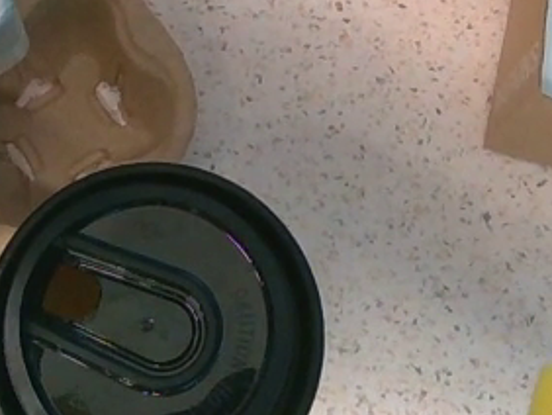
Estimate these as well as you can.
Question: I need the depth offset of the spot at (184,73) relative to the spot at (273,290), please. Answer in millimetres. No need to be exact.
Answer: 93

Question: How far from the camera would you say the spot at (292,243) is in millimetres? No need to be exact.
Answer: 206

Question: Between the spot at (159,149) and the spot at (10,329), which is at greater depth?
Answer: spot at (159,149)

Question: What is the distance between the camera and the spot at (294,116) in millimetres? No need to be exact.
Answer: 336

